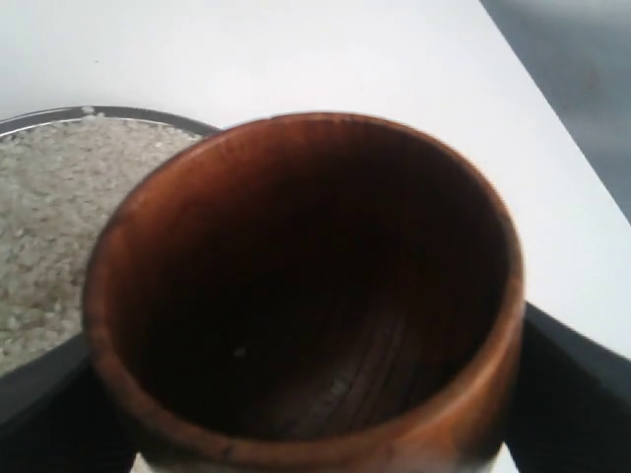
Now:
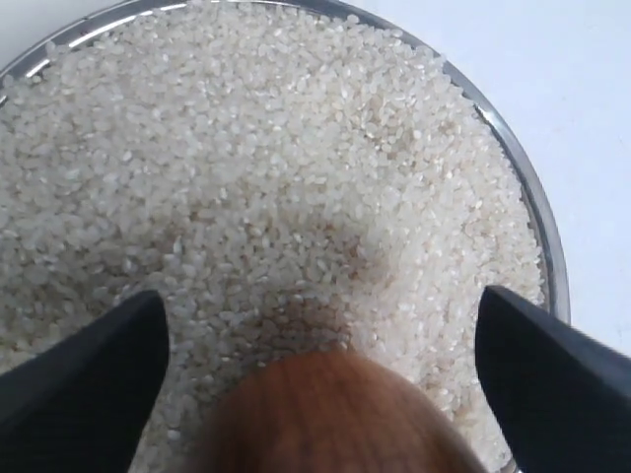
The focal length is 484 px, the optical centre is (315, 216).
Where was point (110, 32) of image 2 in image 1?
[13, 135]
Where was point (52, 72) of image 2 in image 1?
out of view
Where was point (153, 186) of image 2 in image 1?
[40, 258]
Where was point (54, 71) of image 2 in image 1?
out of view
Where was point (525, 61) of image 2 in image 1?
hidden
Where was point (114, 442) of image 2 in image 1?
on the gripper
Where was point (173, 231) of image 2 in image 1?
[54, 294]
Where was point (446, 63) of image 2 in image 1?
hidden
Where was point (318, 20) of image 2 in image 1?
[191, 137]
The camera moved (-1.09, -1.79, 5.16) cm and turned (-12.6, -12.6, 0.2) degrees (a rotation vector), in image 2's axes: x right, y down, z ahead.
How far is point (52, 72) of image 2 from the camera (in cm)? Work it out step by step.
In image 1: out of view, so can't triangulate
Depth by eye ≈ 16.5 cm
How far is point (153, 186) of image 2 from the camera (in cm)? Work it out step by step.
In image 1: (40, 258)
Lens distortion: small
Without the rotation = (40, 258) rotated by (12.6, 12.6, -0.2) degrees = (166, 152)
Parallax in y = 152 - 186 = -34 px
Pixels from centre = 152 - 216 = -64 px
Depth = (focal length × move down - pixels from centre × move ahead) / parallax = (484 × (-1.79) - (-64) × 5.16) / (-34) = (-866.36 - (-330.24)) / (-34) = -536.12 / (-34) = 15.8 cm
